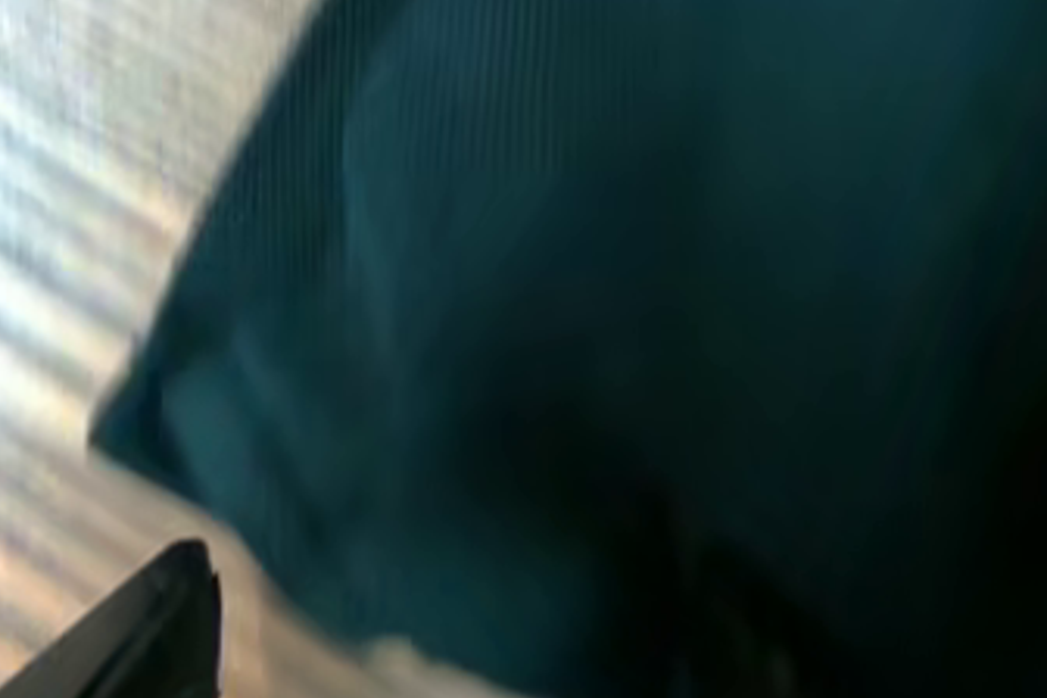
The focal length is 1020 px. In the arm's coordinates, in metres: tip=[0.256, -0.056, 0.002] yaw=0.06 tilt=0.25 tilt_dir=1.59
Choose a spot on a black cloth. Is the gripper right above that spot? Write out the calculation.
Black cloth: at (830, 222)
Spot straight below the gripper: (453, 531)
Error right in the picture ≈ 0.037 m
Error up in the picture ≈ 0.034 m
Picture right, in the arm's axes = (cos(yaw), sin(yaw)) = (cos(0.06), sin(0.06)) = (0.998, 0.060)
Picture up, in the arm's axes = (-sin(yaw), cos(yaw)) = (-0.060, 0.998)
Move = error right × picture right + error up × picture up = 0.037 × (0.998, 0.060) + 0.034 × (-0.060, 0.998) = (0.035, 0.036) m
Goal = tip + move = (0.256, -0.056) + (0.035, 0.036) = (0.291, -0.020) m
Length of the move = √(0.035² + 0.036²) = 0.050 m
Lined up (within 0.02 m)? 0.050 ≥ 0.02, so no
